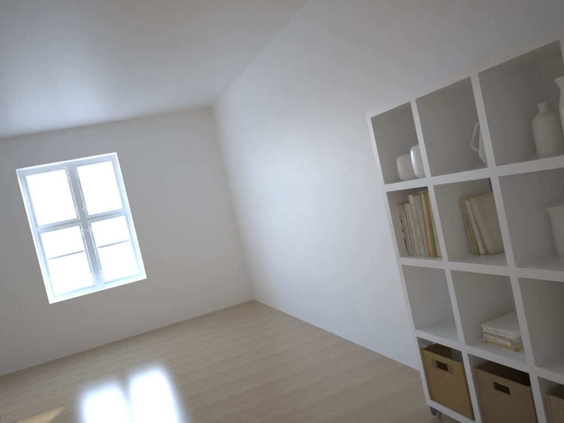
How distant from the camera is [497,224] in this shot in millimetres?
2259

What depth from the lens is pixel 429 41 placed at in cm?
260

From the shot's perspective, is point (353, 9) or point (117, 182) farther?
point (117, 182)

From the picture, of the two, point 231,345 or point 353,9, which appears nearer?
point 353,9

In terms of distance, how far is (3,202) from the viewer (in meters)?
5.93

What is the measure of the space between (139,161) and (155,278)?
1.58 m

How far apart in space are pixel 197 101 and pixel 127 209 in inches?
68.9

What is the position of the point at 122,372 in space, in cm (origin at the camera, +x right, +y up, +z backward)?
(-161, -154, -492)

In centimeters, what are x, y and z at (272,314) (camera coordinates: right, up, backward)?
(-12, -115, -590)

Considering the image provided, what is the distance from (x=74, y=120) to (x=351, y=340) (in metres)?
4.12

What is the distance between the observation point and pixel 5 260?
5.92 m

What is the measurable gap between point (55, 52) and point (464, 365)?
3424mm

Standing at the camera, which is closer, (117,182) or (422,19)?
(422,19)

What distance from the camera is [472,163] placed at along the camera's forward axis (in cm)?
237

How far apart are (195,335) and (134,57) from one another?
3191 mm

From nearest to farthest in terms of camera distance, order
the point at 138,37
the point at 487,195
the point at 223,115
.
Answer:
1. the point at 487,195
2. the point at 138,37
3. the point at 223,115

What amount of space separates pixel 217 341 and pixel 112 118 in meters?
3.09

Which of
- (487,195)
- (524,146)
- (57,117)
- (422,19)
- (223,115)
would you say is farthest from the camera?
(223,115)

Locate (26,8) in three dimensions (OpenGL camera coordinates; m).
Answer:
(-1.48, 1.22, -2.83)

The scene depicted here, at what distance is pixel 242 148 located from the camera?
5.93 meters

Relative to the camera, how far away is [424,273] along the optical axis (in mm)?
2734

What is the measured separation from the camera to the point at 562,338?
2.02 m

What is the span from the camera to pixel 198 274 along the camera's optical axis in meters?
6.75
